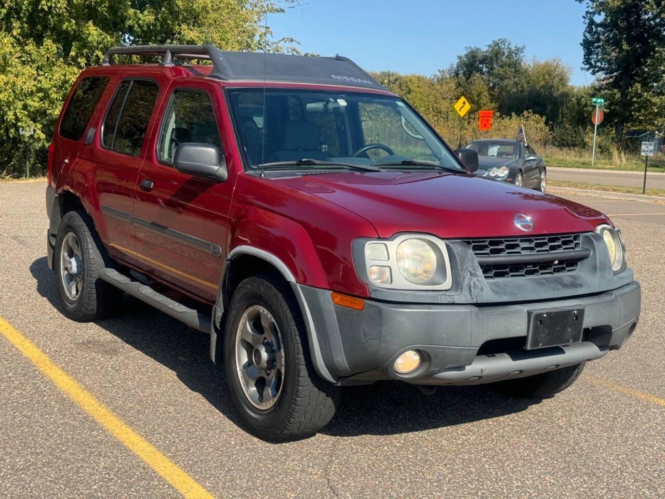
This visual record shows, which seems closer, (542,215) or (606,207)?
(542,215)

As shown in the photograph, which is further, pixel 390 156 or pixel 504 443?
pixel 390 156

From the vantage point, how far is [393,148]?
5.30 metres

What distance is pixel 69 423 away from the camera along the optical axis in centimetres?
431

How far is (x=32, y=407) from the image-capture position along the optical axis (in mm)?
4531

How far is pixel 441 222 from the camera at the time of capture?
3787mm

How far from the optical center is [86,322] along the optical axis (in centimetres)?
644

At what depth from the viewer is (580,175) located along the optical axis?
31.6 m

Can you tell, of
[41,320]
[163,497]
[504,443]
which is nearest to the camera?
[163,497]

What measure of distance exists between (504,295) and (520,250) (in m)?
0.29

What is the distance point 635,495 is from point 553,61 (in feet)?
219

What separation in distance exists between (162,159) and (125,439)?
6.37ft

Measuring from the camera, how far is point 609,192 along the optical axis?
72.4ft

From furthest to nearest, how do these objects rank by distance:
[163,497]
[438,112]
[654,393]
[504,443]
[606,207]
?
1. [438,112]
2. [606,207]
3. [654,393]
4. [504,443]
5. [163,497]

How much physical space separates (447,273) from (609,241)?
122cm

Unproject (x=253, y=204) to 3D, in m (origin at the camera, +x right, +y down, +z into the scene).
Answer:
(-0.42, -0.24, 4.27)

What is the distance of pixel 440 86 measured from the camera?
67.5m

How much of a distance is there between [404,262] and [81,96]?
427cm

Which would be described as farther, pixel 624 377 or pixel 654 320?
pixel 654 320

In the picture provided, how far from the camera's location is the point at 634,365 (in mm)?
5707

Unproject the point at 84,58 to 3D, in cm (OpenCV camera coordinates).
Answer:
(-659, -507, 2148)

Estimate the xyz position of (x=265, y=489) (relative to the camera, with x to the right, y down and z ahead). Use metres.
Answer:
(-0.30, 1.07, 3.59)

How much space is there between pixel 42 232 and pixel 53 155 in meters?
4.39
